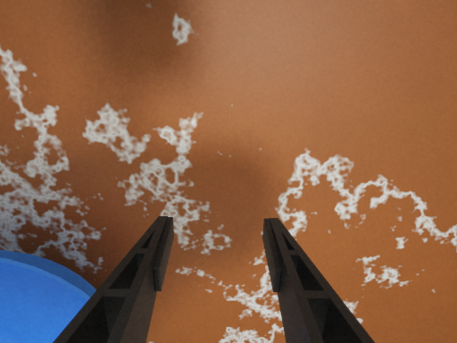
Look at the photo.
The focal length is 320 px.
### Aligning with the bowl near <37, 297>. Lateral correction? Vertical correction? Use inches.
Left 5.0 inches and down 3.9 inches

### How far to go forward till I'm level with the bowl near <37, 297>? Use inches.
2.6 inches

### Check whether the end effector's approach axis comes within 1.9 inches of point <391, 26>. Write 1 for yes and 0 for no.
0

### Should the hand be moved left or right to match up with point <68, 68>?
Left

### Give the straight-line distance between point <433, 293> and the tool tip. Use inches.
8.0 inches

### In the hand cam, gripper up or down to aim squarely at point <68, 68>?
Up

